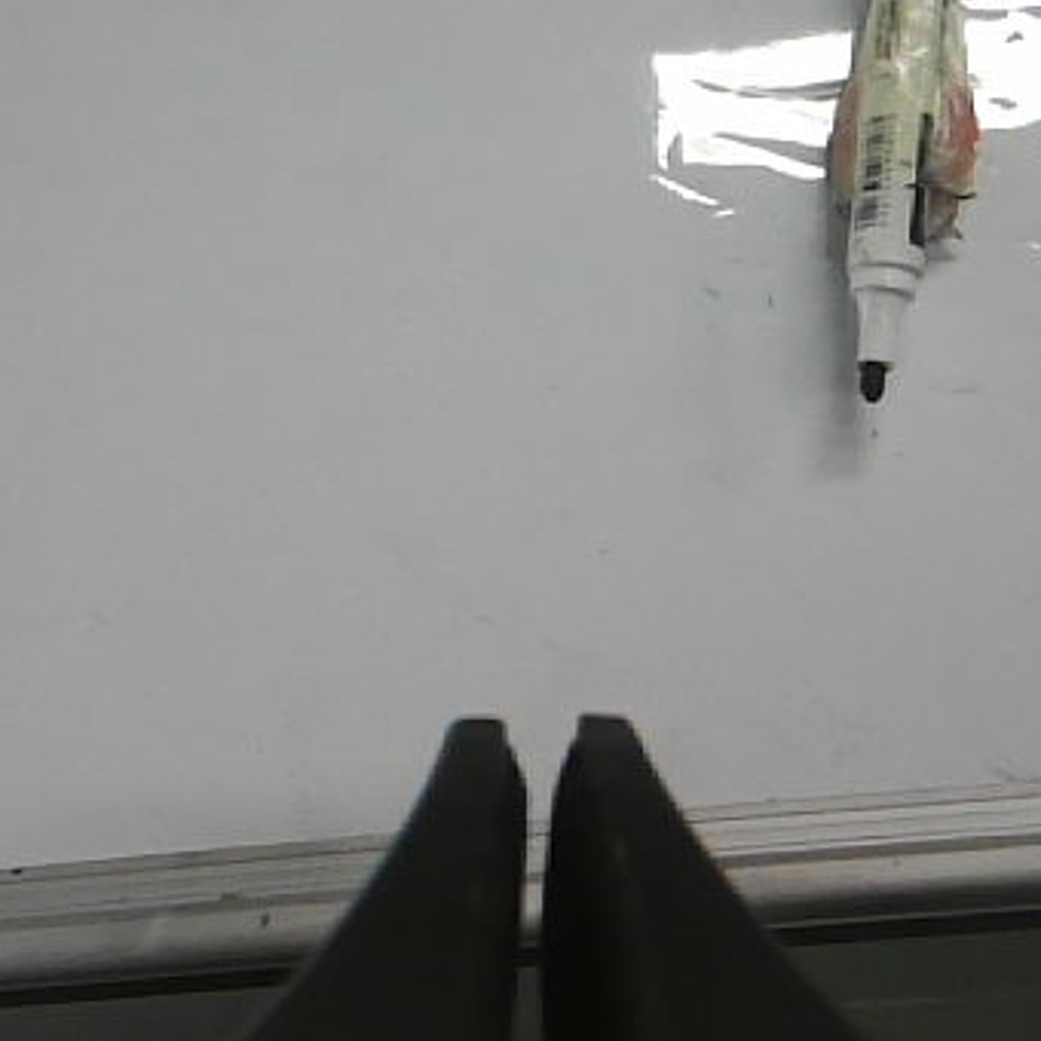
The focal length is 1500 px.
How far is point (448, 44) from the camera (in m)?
0.34
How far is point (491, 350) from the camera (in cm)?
31.6
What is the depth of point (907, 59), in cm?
30.2
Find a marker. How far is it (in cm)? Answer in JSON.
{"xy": [892, 99], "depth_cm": 30.1}
